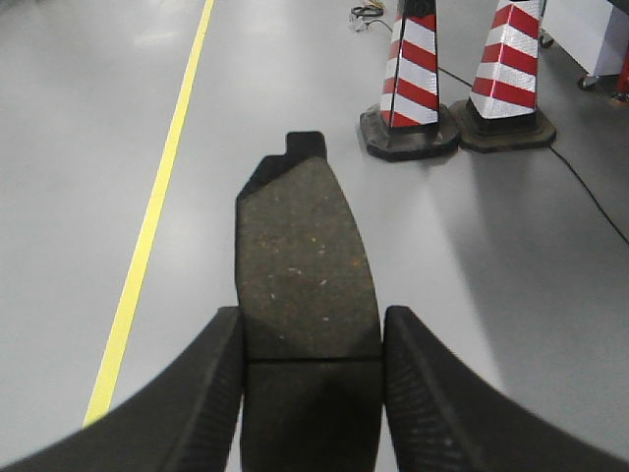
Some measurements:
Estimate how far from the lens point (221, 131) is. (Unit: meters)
Roughly 2.143m from the viewpoint.
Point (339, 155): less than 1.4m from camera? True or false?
False
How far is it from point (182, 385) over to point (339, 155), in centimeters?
About 187.7cm apart.
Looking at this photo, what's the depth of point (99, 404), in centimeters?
Its depth is about 121.9cm.
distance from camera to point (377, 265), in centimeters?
Roughly 148.4cm from the viewpoint.
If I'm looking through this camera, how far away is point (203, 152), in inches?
The camera is 79.7in from point (203, 152).
